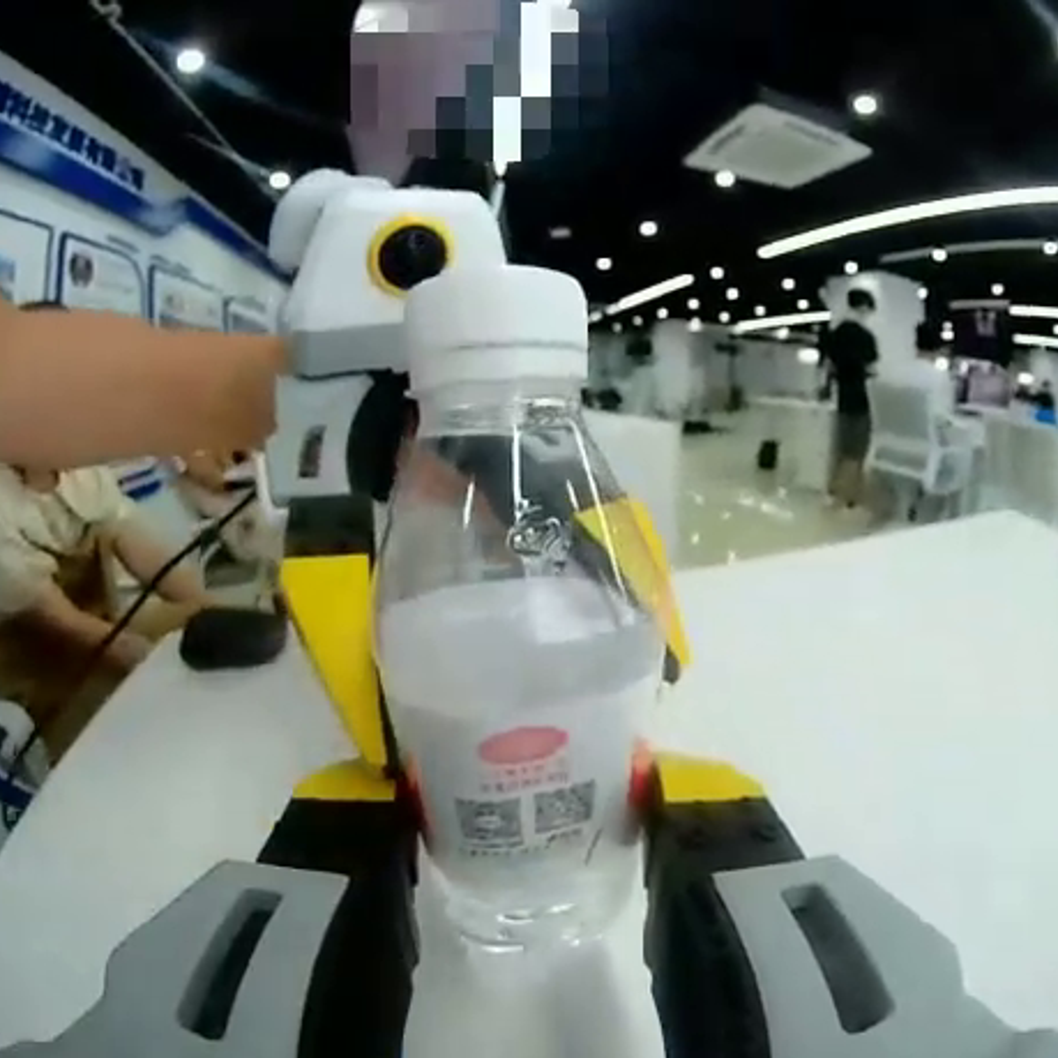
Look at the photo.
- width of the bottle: 0.047 m
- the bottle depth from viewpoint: 0.069 m
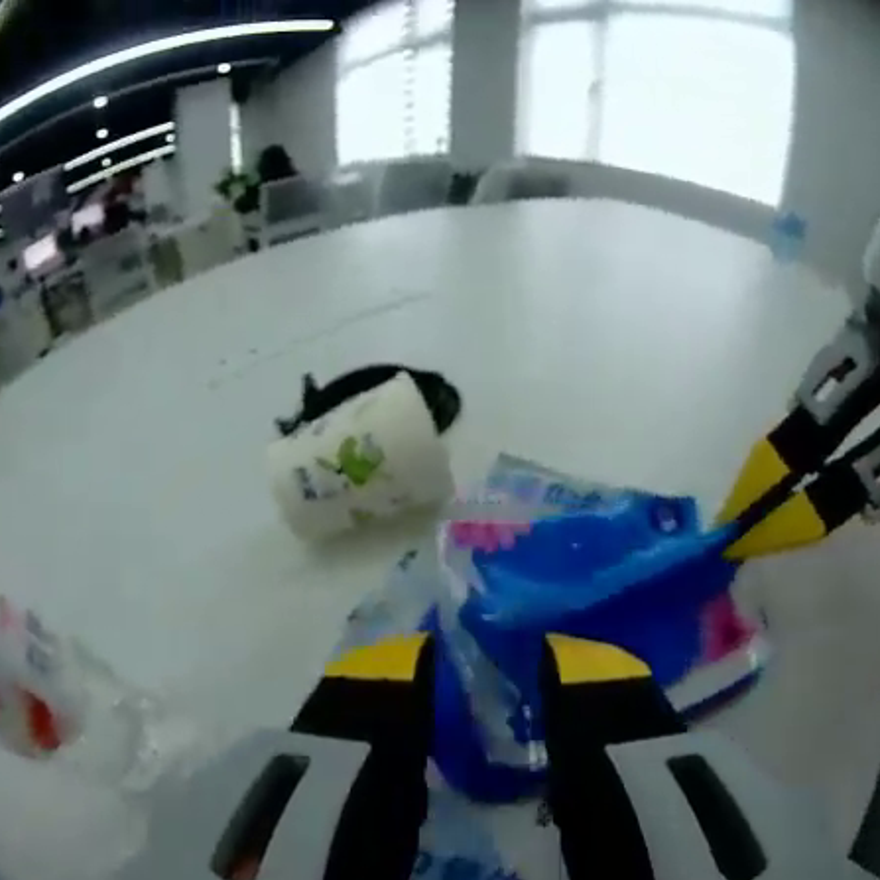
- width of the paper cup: 0.055 m
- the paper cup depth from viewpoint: 0.183 m
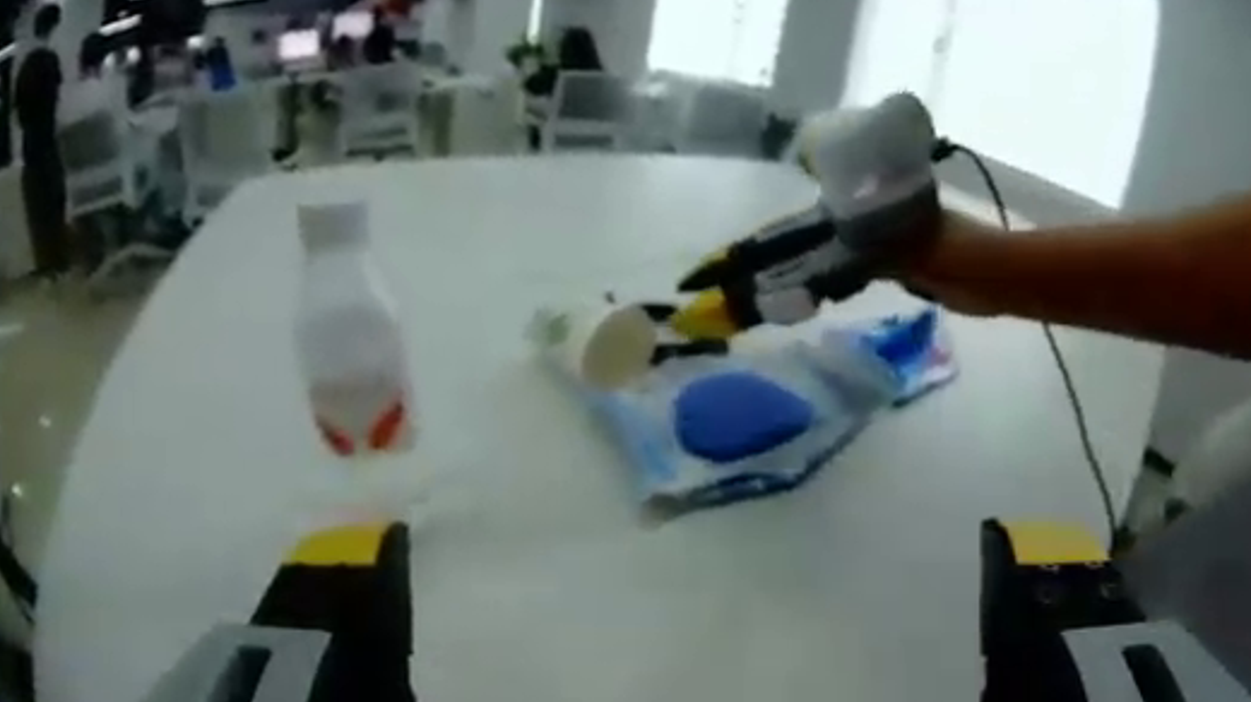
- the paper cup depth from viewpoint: 0.340 m
